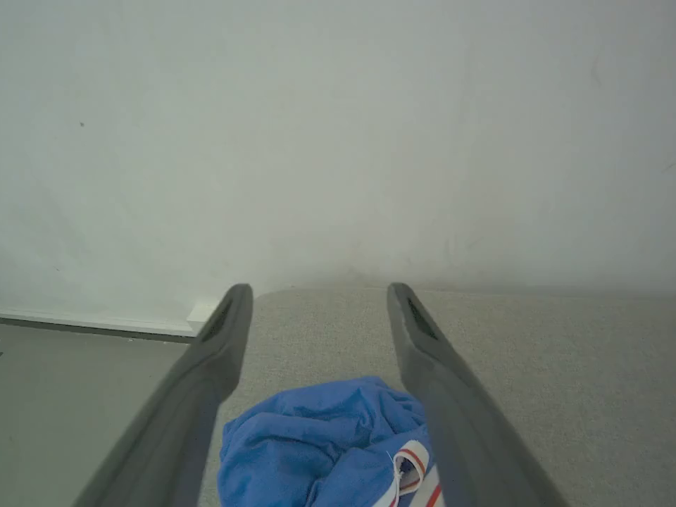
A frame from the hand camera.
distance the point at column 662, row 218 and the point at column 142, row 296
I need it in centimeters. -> 94 centimeters
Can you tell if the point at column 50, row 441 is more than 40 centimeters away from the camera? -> Yes
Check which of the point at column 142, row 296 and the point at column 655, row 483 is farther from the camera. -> The point at column 142, row 296
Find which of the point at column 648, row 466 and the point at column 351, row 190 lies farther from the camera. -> The point at column 351, row 190
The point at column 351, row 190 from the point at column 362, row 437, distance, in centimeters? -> 32 centimeters
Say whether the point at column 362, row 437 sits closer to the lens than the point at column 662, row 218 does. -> Yes
